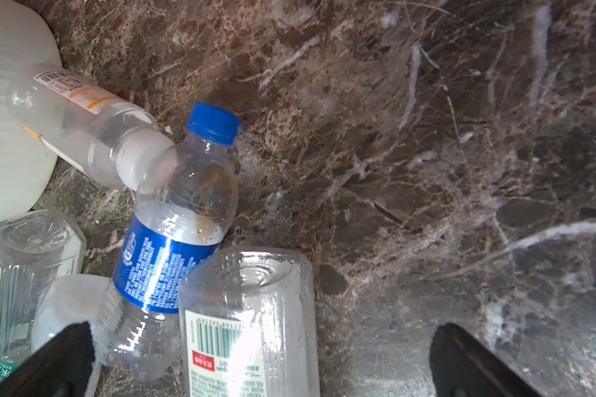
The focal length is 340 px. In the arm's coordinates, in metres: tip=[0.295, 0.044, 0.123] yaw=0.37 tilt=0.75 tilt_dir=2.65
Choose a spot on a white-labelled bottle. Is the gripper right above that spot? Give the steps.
White-labelled bottle: at (246, 354)
Going straight down, the gripper lands at: (359, 259)
Gap right in the picture ≈ -0.029 m
Gap up in the picture ≈ -0.025 m
Picture right, in the arm's axes = (cos(yaw), sin(yaw)) = (cos(0.37), sin(0.37)) = (0.932, 0.362)
Picture up, in the arm's axes = (-sin(yaw), cos(yaw)) = (-0.362, 0.932)
Move = gap right × picture right + gap up × picture up = -0.029 × (0.932, 0.362) + (-0.025) × (-0.362, 0.932) = (-0.018, -0.034) m
Target = tip + move = (0.295, 0.044) + (-0.018, -0.034) = (0.277, 0.010) m
Distance to move = √((-0.018)² + (-0.034)²) = 0.038 m
Lined up (within 0.02 m)? 0.038 ≥ 0.02, so no
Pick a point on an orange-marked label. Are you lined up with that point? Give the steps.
Orange-marked label: at (88, 94)
Going straight down, the gripper lands at: (359, 259)
Gap right in the picture ≈ -0.173 m
Gap up in the picture ≈ 0.097 m
Picture right, in the arm's axes = (cos(yaw), sin(yaw)) = (cos(0.37), sin(0.37)) = (0.932, 0.362)
Picture up, in the arm's axes = (-sin(yaw), cos(yaw)) = (-0.362, 0.932)
Move = gap right × picture right + gap up × picture up = -0.173 × (0.932, 0.362) + 0.097 × (-0.362, 0.932) = (-0.196, 0.028) m
Target = tip + move = (0.295, 0.044) + (-0.196, 0.028) = (0.099, 0.072) m
Distance to move = √((-0.196)² + 0.028²) = 0.198 m
Lined up (within 0.02 m)? 0.198 ≥ 0.02, so no
